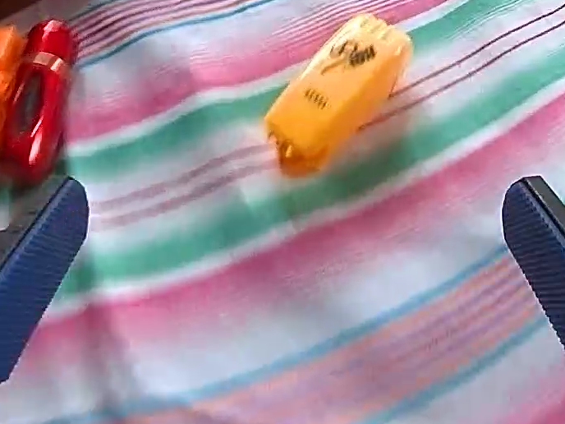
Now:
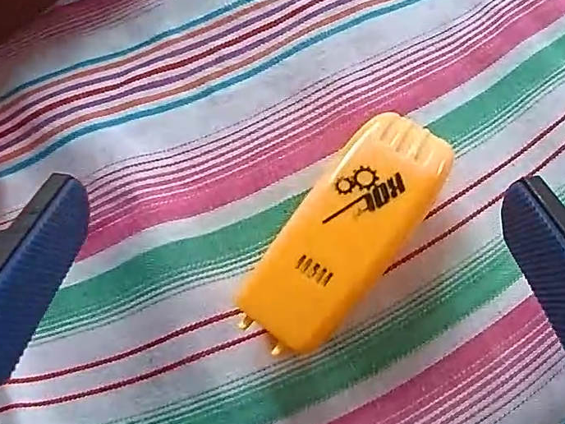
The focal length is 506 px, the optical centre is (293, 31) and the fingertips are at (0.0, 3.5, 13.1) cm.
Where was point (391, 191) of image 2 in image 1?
[366, 55]
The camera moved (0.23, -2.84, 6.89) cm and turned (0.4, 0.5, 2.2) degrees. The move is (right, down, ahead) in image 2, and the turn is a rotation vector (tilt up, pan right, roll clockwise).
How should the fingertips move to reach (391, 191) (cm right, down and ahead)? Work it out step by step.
Same point in image 1: (366, 55)
Lens distortion: small
Without the rotation = (366, 55) rotated by (-0.4, -0.5, -2.2) degrees = (362, 56)
Parallax in y = 56 - 191 = -135 px
Pixels from centre = 56 - 31 = 25 px
Depth = (focal length * move down - pixels from centre * move ahead) / parallax = (506 * (-2.84) - 25 * 6.89) / (-135) = (-1437.04 - 172.25) / (-135) = -1609.29 / (-135) = 11.9 cm
Right of the camera ≈ 2.4 cm
Down from the camera ≈ 4.0 cm
Offset = (right, down, depth) - fingertips = (2.4, 4.0, 11.9) - (0.0, 3.5, 13.1) = (2.4, 0.5, -1.2) cm
Between the fingers? maybe
